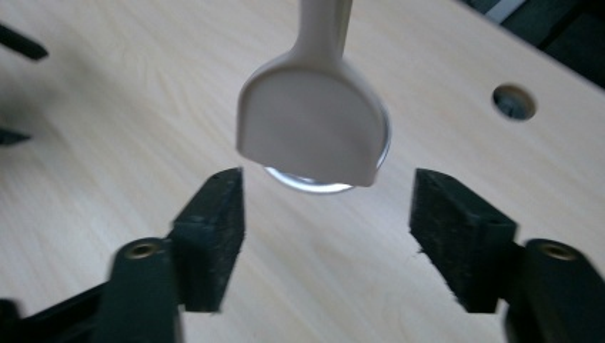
Estimate the distance from the camera to the spot at pixel (x=545, y=315).
A. 29 millimeters
B. 54 millimeters
Answer: B. 54 millimeters
What's the distance between the spot at pixel (x=149, y=60) and the spot at pixel (x=156, y=42)?
A. 31 millimeters
B. 49 millimeters
C. 78 millimeters
D. 19 millimeters
Answer: A. 31 millimeters
The spot at pixel (x=149, y=60) — depth?
A. 115 millimeters
B. 377 millimeters
C. 209 millimeters
D. 682 millimeters
Answer: B. 377 millimeters
Which is closer to the camera if you compare the spot at pixel (x=29, y=192) and the spot at pixel (x=191, y=29)?
A. the spot at pixel (x=29, y=192)
B. the spot at pixel (x=191, y=29)
Answer: A. the spot at pixel (x=29, y=192)
What's the spatial distance between the spot at pixel (x=191, y=29) and the spot at pixel (x=545, y=315)?
A. 761 millimeters
B. 446 millimeters
Answer: B. 446 millimeters
Camera distance of the spot at pixel (x=166, y=220)?
A. 300 millimeters
B. 598 millimeters
Answer: A. 300 millimeters
How far away from the viewer does the spot at pixel (x=156, y=42) sit?
A. 70 millimeters
B. 389 millimeters
C. 220 millimeters
D. 124 millimeters
Answer: B. 389 millimeters
